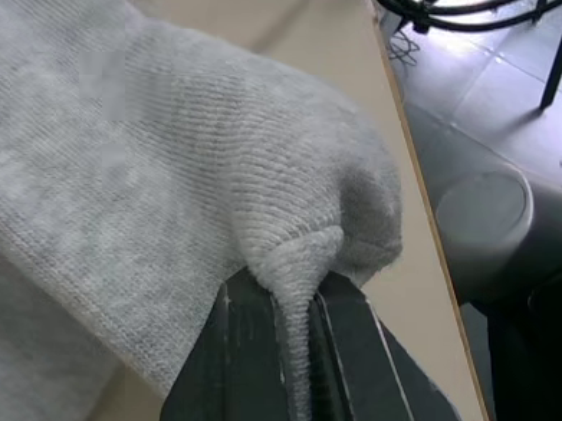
How far is pixel (x=371, y=403) from pixel (x=72, y=211) (mm)? Return JSON.
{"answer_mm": 64}

How long would a straight line from pixel (x=216, y=361) to pixel (x=385, y=209) be (mm)? Return JSON.
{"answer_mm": 48}

How far back from the lens is pixel (x=72, y=211) (mm)? Return JSON.
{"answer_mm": 100}

quick q: pixel (x=371, y=403) under 30 mm from the cam? Return JSON.
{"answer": false}

Depth of pixel (x=121, y=111) from the viewer (mm)? Return JSON.
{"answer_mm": 115}

